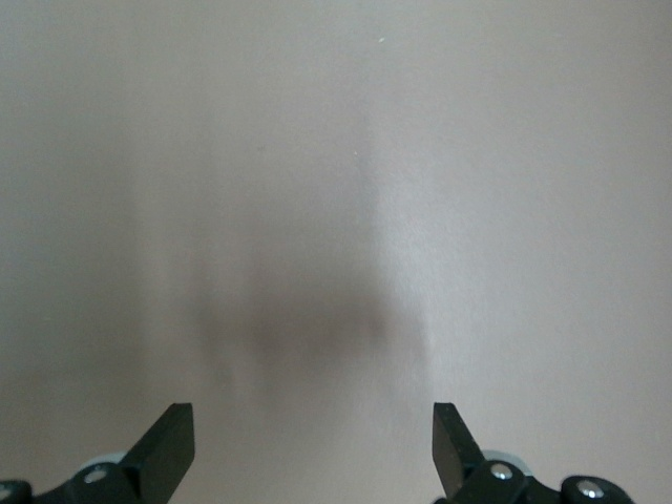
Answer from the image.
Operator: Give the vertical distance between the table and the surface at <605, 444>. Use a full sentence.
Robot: Measured up from the table, the surface at <605, 444> is at 0.000 m.
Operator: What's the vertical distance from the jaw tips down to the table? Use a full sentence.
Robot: The tool tip's height over the table is 0.063 m.
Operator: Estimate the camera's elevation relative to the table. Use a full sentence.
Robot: The camera is 0.226 m above the table.
